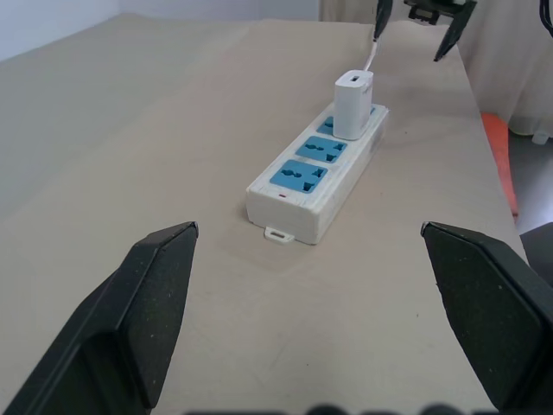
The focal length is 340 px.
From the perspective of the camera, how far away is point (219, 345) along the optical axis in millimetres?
191

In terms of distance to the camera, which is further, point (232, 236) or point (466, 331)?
point (232, 236)

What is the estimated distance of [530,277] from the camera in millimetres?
66

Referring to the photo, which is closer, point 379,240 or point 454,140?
point 379,240

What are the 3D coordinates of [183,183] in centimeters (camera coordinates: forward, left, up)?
(31.4, 8.5, 2.3)

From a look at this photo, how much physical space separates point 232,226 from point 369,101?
0.505 ft

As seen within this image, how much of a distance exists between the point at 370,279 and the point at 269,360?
83mm

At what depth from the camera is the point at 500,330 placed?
68 millimetres

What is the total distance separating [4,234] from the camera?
0.275m

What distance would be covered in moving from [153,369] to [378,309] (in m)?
0.161

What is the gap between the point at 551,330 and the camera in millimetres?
59

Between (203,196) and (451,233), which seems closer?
(451,233)

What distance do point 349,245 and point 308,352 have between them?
0.087 metres

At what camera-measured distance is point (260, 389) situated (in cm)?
17.1

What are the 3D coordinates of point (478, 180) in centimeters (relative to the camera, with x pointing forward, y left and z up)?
(29.3, -17.6, 2.5)

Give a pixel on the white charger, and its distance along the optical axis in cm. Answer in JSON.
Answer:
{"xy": [352, 103], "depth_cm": 26.5}

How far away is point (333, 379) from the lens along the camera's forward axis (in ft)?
0.567

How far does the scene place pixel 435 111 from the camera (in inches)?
15.37
